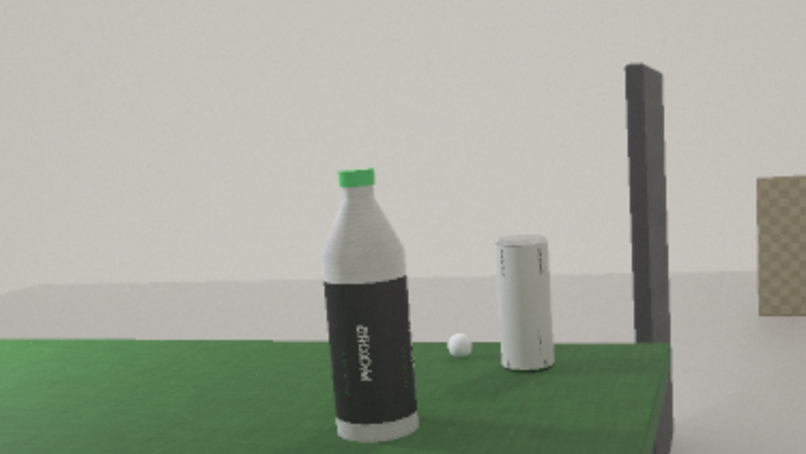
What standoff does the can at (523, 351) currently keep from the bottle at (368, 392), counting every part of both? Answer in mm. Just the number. 156
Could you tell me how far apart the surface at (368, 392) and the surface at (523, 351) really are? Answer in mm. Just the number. 222
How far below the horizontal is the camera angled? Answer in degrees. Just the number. 6
